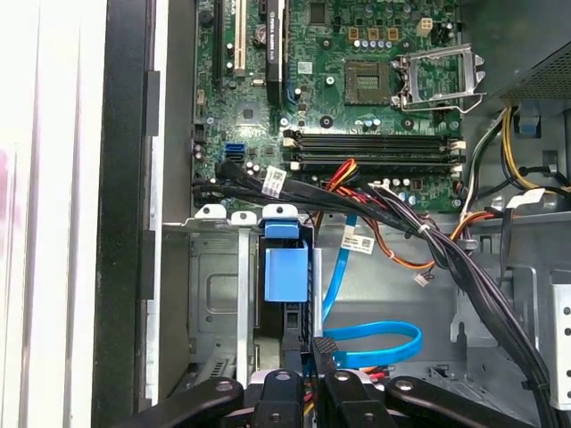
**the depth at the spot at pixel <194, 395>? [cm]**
10.1 cm

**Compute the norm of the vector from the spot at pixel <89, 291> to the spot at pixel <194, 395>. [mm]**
273 mm

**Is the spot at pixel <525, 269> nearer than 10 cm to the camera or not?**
No

